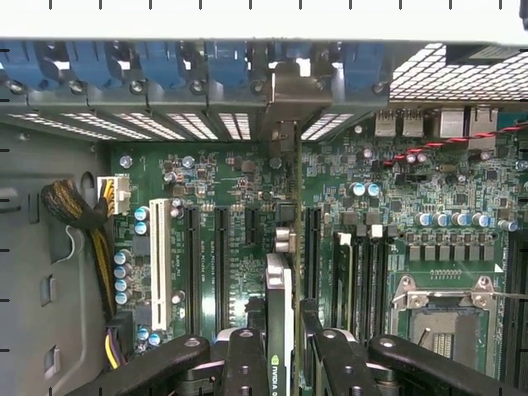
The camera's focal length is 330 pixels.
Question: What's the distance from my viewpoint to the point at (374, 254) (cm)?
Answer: 22.2 centimeters

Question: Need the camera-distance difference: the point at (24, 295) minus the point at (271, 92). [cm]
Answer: 3.6 centimeters

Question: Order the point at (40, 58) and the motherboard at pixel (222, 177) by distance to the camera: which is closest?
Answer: the point at (40, 58)

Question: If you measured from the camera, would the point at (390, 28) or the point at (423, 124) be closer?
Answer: the point at (390, 28)

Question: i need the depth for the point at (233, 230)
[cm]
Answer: 22.2 centimeters

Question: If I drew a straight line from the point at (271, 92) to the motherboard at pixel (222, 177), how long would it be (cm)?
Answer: 11.5 centimeters

